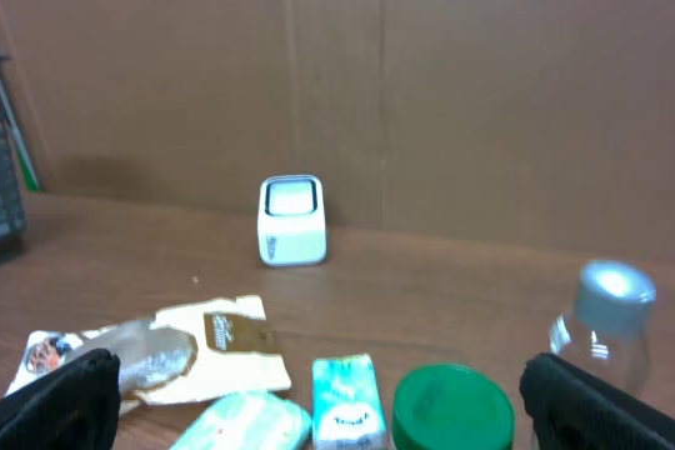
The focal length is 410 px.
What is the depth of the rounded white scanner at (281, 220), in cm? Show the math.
Real size ≈ 8.7 cm
Opposite edges: (258, 222), (324, 218)
Size in pixels = √((324 − 258)² + (222 − 218)²) = 66 px
Depth = focal length × real size ÷ size in pixels = 410 × 8.7 ÷ 66 = 54.0 cm
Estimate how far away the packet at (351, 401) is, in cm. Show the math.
Real size ≈ 5.0 cm
Opposite edges: (313, 401), (380, 401)
Size in pixels = 380 − 313 = 67 px
Depth = focal length × real size ÷ size in pixels = 410 × 5.0 ÷ 67 = 30.6 cm
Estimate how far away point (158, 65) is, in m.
0.688
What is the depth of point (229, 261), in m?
0.567
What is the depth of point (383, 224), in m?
0.641
